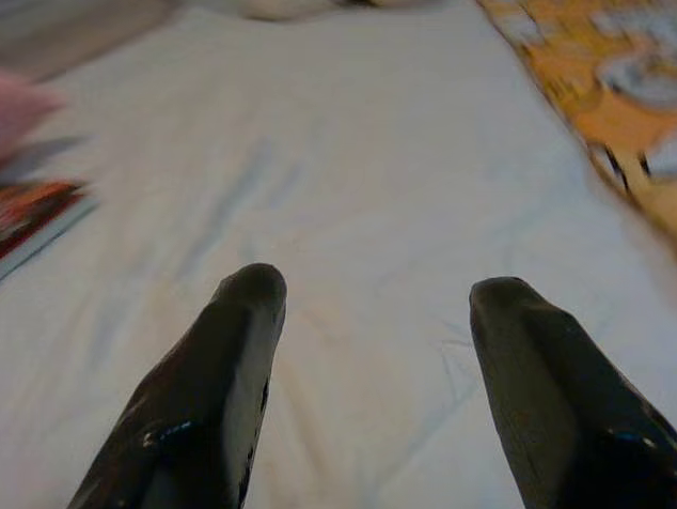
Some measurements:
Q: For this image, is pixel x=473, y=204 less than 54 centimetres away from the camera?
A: yes
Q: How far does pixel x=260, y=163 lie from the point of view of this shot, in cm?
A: 45.7
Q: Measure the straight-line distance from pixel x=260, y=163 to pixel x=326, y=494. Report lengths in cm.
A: 33.3
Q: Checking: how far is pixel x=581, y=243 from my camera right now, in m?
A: 0.326
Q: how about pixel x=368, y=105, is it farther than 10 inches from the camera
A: yes
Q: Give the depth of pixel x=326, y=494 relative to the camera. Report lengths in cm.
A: 21.1
